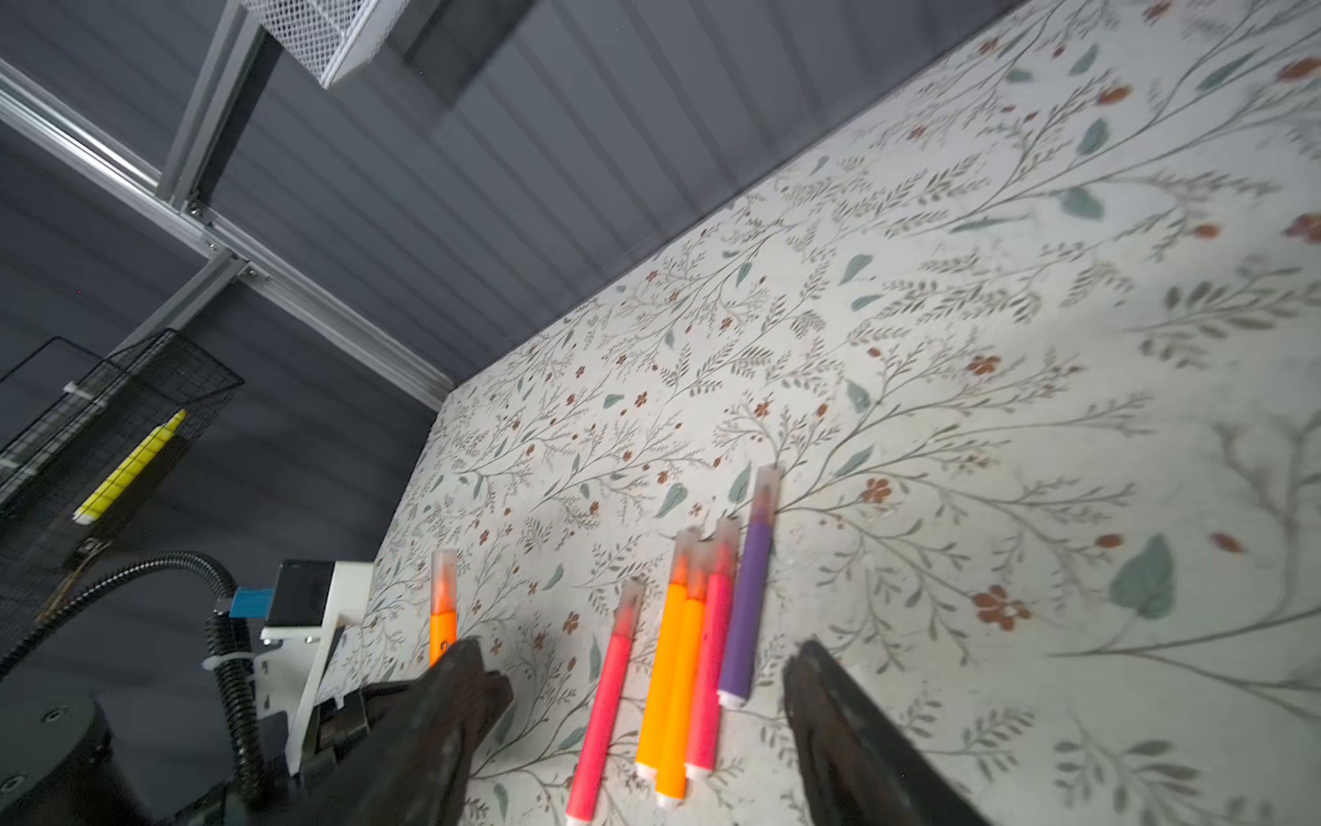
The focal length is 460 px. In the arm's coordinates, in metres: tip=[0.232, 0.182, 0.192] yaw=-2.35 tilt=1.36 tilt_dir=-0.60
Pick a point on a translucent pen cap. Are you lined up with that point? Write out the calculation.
Translucent pen cap: pixel (630, 597)
Spot straight below the gripper: (912, 800)
Gap right in the picture ≈ -0.139 m
Gap up in the picture ≈ 0.120 m
Picture right, in the arm's axes = (cos(yaw), sin(yaw)) = (cos(-2.35), sin(-2.35)) = (-0.703, -0.711)
Picture up, in the arm's axes = (-sin(yaw), cos(yaw)) = (0.711, -0.703)
Move = gap right * picture right + gap up * picture up = -0.139 * (-0.703, -0.711) + 0.120 * (0.711, -0.703) = (0.183, 0.014) m
New position = tip + move = (0.232, 0.182) + (0.183, 0.014) = (0.415, 0.196) m
Distance to move = sqrt(0.183^2 + 0.014^2) = 0.184 m
Lined up (within 0.02 m)? 0.184 >= 0.02, so no
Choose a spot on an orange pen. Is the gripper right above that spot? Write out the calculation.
Orange pen: pixel (676, 595)
Spot straight below the gripper: (912, 800)
Gap right in the picture ≈ -0.098 m
Gap up in the picture ≈ 0.107 m
Picture right, in the arm's axes = (cos(yaw), sin(yaw)) = (cos(-2.35), sin(-2.35)) = (-0.703, -0.711)
Picture up, in the arm's axes = (-sin(yaw), cos(yaw)) = (0.711, -0.703)
Move = gap right * picture right + gap up * picture up = -0.098 * (-0.703, -0.711) + 0.107 * (0.711, -0.703) = (0.145, -0.006) m
New position = tip + move = (0.232, 0.182) + (0.145, -0.006) = (0.377, 0.176) m
Distance to move = sqrt(0.145^2 + (-0.006)^2) = 0.145 m
Lined up (within 0.02 m)? 0.145 >= 0.02, so no
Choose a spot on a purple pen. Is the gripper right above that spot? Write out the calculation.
Purple pen: pixel (750, 589)
Spot straight below the gripper: (912, 800)
Gap right in the picture ≈ -0.047 m
Gap up in the picture ≈ 0.094 m
Picture right, in the arm's axes = (cos(yaw), sin(yaw)) = (cos(-2.35), sin(-2.35)) = (-0.703, -0.711)
Picture up, in the arm's axes = (-sin(yaw), cos(yaw)) = (0.711, -0.703)
Move = gap right * picture right + gap up * picture up = -0.047 * (-0.703, -0.711) + 0.094 * (0.711, -0.703) = (0.100, -0.033) m
New position = tip + move = (0.232, 0.182) + (0.100, -0.033) = (0.332, 0.149) m
Distance to move = sqrt(0.100^2 + (-0.033)^2) = 0.105 m
Lined up (within 0.02 m)? 0.105 >= 0.02, so no
